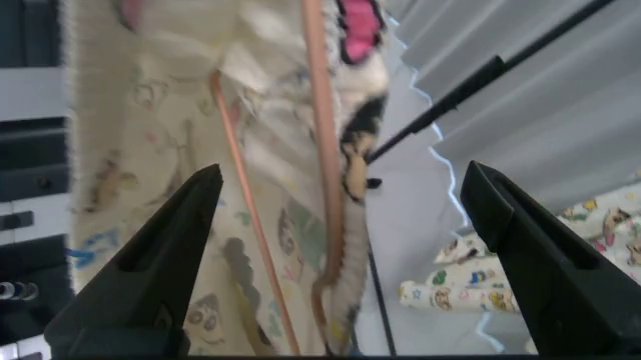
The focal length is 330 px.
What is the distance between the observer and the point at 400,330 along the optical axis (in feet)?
3.781

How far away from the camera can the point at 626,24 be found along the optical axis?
934 millimetres

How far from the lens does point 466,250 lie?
2.555 feet

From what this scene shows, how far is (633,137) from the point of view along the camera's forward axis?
934 mm

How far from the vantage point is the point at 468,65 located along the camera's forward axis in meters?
1.402

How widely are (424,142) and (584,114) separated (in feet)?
2.023

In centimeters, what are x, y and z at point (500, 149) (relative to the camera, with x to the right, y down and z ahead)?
(74.5, -12.0, 130.9)

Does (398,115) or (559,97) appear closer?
(559,97)

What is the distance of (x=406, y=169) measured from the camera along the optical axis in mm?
1434

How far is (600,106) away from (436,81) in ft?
2.231

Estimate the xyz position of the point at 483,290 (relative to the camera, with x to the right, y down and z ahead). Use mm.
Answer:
(331, 224, 640)

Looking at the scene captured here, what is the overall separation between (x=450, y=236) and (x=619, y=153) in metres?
0.640

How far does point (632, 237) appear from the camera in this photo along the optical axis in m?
0.481

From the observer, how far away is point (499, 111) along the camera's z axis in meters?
1.285

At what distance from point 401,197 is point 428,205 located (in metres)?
0.143

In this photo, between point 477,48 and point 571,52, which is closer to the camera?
point 571,52

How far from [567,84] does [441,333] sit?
98.8 cm

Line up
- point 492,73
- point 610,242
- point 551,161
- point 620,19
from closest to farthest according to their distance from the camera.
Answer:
point 610,242
point 492,73
point 620,19
point 551,161

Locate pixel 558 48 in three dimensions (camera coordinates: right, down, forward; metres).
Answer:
(0.822, -0.446, 1.087)

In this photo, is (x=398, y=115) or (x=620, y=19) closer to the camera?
(x=620, y=19)

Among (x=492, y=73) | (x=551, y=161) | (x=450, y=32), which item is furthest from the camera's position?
(x=450, y=32)

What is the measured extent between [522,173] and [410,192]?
1.406 feet

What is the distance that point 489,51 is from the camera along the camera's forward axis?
1.308m
